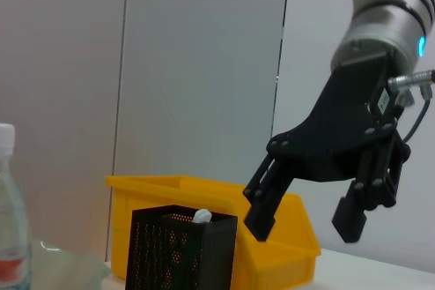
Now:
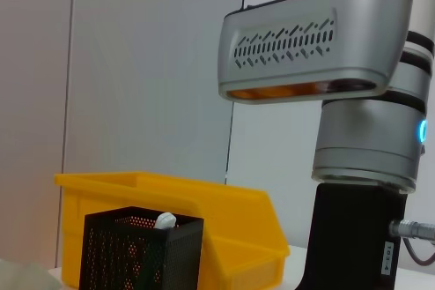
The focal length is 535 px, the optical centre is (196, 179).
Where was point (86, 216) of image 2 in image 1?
[133, 211]
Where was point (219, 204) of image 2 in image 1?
hidden
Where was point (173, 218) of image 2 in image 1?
[209, 213]
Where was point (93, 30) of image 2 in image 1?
[143, 46]
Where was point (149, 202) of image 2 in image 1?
[189, 201]
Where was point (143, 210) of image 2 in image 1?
[184, 208]
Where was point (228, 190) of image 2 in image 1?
hidden
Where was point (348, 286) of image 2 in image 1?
moved
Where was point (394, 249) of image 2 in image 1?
moved
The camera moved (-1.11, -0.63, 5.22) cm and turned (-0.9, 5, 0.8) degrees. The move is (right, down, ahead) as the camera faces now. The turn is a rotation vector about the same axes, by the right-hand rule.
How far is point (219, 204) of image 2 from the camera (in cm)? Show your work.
Same point in image 1: hidden, so can't triangulate
Depth by eye ≈ 61.0 cm
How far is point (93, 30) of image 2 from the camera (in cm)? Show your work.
Same point in image 1: (143, 46)
Lens distortion: small
Corrected for the turn = (143, 46) rotated by (0.9, -5, -0.8) degrees = (93, 36)
Shift in y = 36 - 30 = 6 px, too small to triangulate
Depth by eye ≈ 65.3 cm
